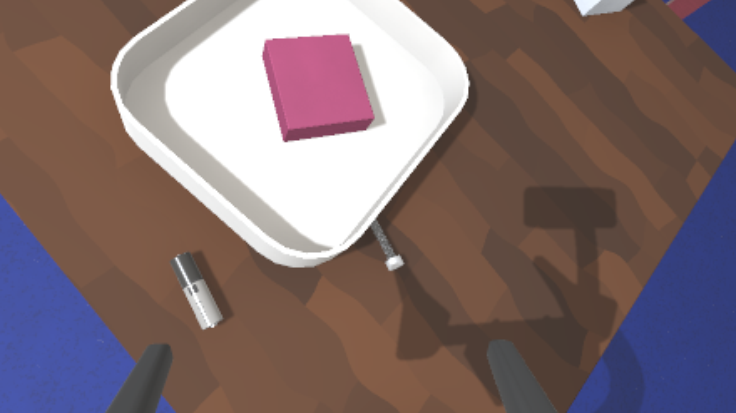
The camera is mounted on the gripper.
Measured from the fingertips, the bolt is 219 mm away.
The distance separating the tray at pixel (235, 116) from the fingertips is 257 mm.
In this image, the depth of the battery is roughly 296 mm.
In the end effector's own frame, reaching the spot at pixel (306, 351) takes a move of 17 mm left, 155 mm down and 125 mm forward.
